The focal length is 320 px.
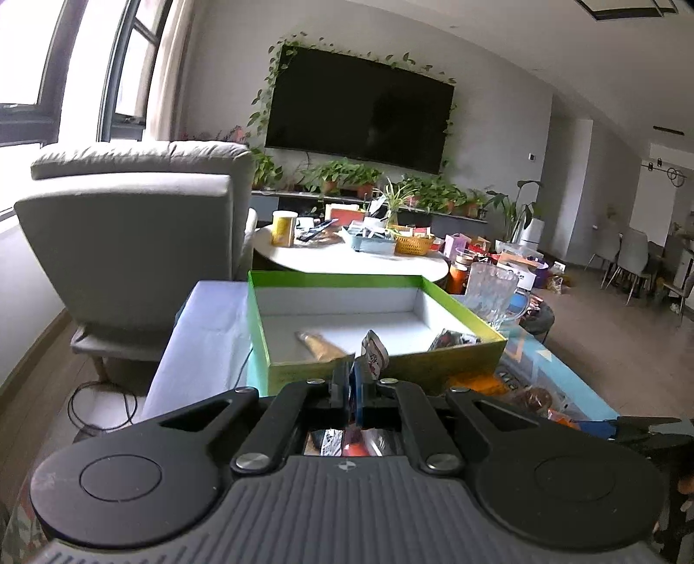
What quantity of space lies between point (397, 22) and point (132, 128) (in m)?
2.318

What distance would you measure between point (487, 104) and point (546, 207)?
171.4 centimetres

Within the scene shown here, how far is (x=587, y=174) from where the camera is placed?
3148 mm

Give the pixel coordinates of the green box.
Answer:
(391, 369)

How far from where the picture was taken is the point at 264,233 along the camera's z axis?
3.949 ft

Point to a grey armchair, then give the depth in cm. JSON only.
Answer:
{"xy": [130, 243], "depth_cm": 57.2}

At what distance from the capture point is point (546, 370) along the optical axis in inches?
16.21

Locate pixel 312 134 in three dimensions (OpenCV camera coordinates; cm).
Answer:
(-27.2, -126.0, 239.4)

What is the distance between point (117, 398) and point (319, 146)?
2.295 m

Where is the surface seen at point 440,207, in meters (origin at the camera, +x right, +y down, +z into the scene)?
(0.829, -0.736, 2.709)

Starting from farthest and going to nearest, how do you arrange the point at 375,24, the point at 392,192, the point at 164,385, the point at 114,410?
the point at 375,24 > the point at 392,192 > the point at 114,410 > the point at 164,385

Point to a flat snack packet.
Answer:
(373, 357)

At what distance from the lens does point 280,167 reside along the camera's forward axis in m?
2.415

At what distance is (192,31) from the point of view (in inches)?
64.86

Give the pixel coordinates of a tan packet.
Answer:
(321, 345)

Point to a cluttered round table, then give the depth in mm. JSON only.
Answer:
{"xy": [347, 256], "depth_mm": 1076}

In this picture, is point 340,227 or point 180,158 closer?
point 180,158

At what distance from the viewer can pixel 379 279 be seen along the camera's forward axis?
485 millimetres

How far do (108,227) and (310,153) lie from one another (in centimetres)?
221.8

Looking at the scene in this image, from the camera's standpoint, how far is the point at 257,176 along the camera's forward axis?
228.0cm

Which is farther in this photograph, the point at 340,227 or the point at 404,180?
the point at 404,180

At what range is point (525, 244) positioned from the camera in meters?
2.992
